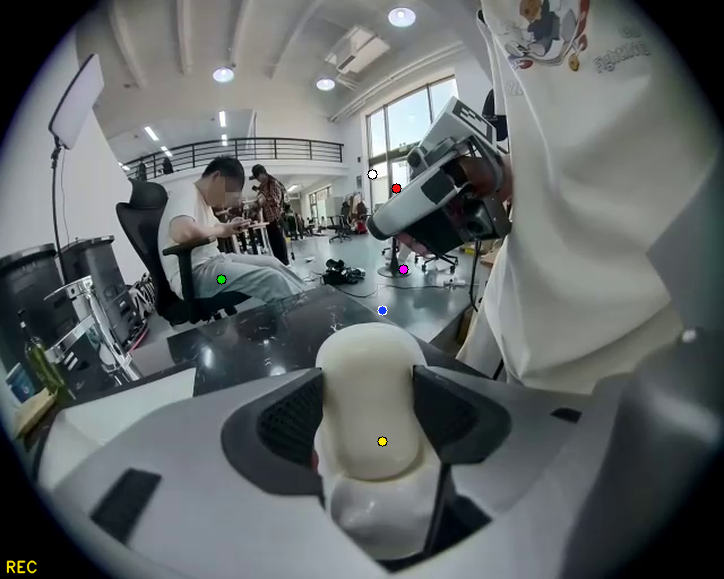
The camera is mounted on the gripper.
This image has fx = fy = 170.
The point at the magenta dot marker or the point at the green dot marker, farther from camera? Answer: The point at the magenta dot marker.
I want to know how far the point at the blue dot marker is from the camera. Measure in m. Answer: 1.39 meters.
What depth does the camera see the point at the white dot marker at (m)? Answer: 5.45 meters.
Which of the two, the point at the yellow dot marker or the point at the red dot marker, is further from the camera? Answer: The point at the red dot marker.
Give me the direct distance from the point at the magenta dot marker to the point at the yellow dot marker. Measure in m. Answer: 2.25 meters.
